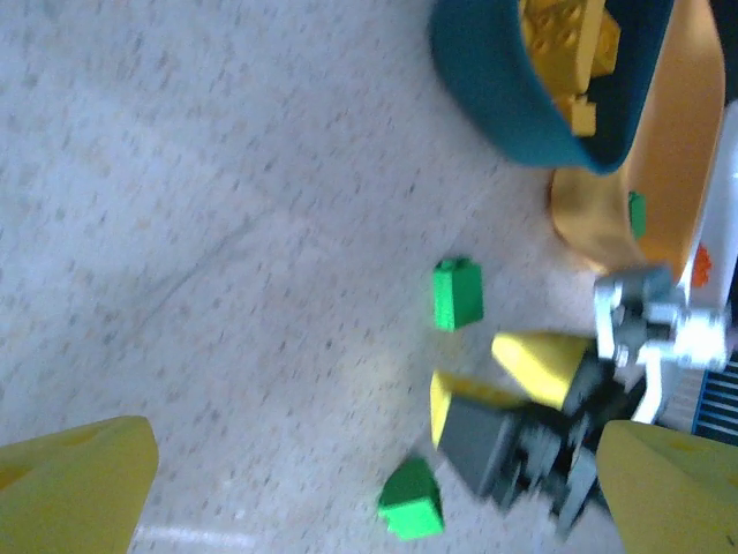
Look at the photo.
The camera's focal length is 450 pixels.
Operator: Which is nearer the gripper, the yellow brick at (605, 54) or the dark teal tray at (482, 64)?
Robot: The dark teal tray.
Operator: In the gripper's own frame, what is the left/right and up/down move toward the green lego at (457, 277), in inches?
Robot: Right by 2.0 inches; down by 2.2 inches.
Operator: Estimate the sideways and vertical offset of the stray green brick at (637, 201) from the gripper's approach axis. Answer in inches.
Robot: Right by 9.3 inches; down by 2.0 inches.
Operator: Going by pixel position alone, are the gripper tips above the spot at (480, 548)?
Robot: Yes.
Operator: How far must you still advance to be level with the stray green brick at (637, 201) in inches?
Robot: 12.9 inches.
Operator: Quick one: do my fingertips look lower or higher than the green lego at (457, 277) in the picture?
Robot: Lower.
